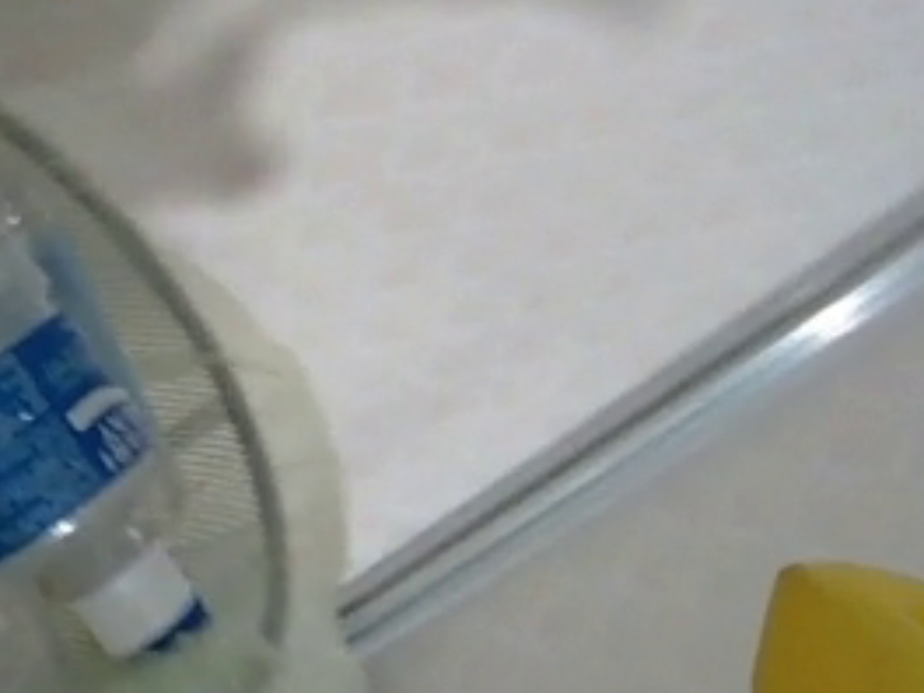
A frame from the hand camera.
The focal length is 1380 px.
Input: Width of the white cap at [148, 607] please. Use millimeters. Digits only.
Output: 30
